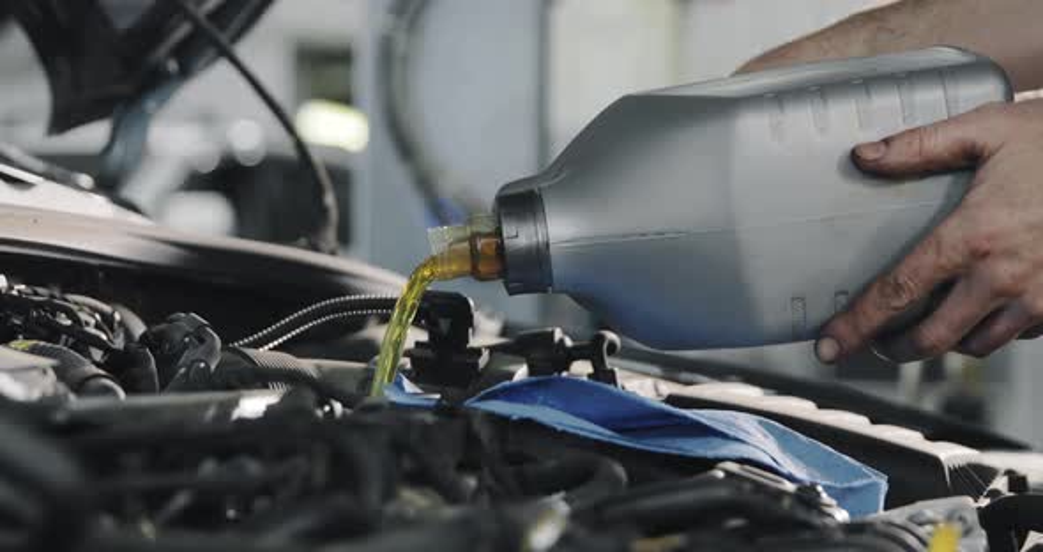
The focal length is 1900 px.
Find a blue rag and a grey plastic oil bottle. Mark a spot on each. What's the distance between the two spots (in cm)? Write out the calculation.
Blue rag: at (672, 430), depth ≈ 92.3 cm
Grey plastic oil bottle: at (739, 200), depth ≈ 101.0 cm
Difference in the image plane ≈ 12.3 cm
Depth difference = 101.0 − 92.3 = 8.7 cm
Straight-line distance = √(difference in the image plane² + depth difference²) = √(12.3² + 8.7²) = 15.1 cm
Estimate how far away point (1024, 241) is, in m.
1.063
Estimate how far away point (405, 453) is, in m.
0.764
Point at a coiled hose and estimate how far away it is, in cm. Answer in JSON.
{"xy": [319, 319], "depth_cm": 112.3}
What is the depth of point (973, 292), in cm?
107.3
